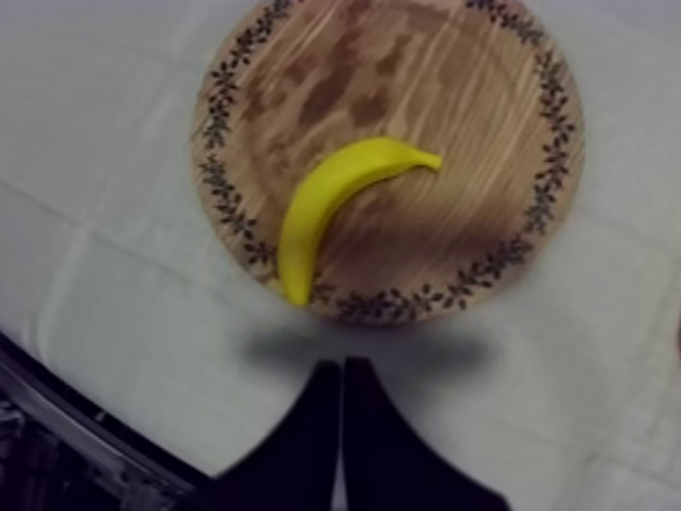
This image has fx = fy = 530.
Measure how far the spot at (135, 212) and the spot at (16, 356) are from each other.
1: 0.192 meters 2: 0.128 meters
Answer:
1
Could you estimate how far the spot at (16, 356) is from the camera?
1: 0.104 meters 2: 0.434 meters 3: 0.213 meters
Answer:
2
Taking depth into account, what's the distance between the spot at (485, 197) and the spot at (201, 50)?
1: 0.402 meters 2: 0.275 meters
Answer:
2
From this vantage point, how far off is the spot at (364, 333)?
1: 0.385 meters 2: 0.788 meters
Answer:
1
